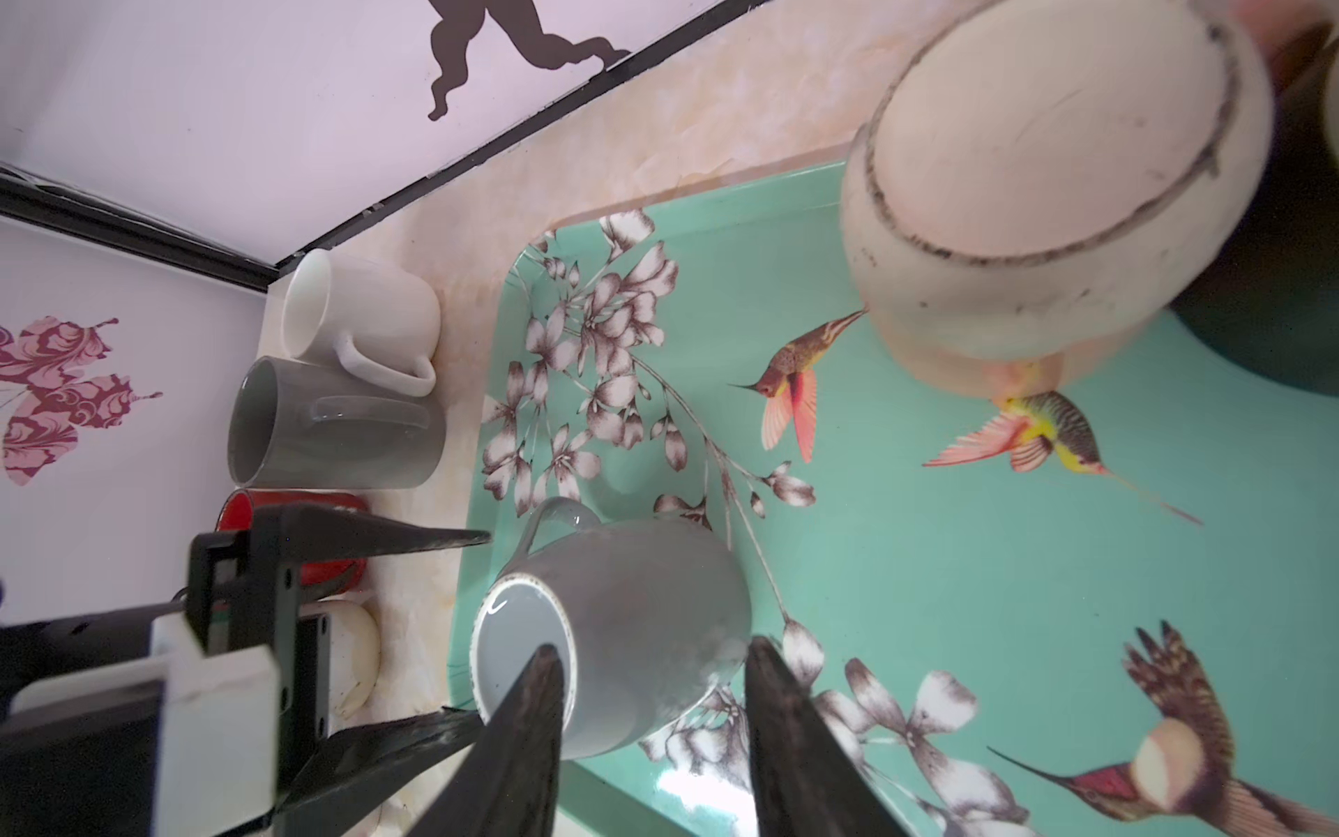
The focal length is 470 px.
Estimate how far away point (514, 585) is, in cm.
16.3
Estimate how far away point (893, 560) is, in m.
0.193
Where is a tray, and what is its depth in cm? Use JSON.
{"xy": [973, 585], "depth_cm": 17.8}
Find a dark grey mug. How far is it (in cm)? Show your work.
Pixel: (318, 431)
Endpoints: (335, 488), (337, 369)
Apparent size = sqrt((337 - 335)**2 + (488 - 369)**2) = 119 px
Physical size ~ 7.8 cm
Depth = focal length * physical size / apparent size = 470 * 7.8 / 119 = 30.8 cm
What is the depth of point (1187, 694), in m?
0.145
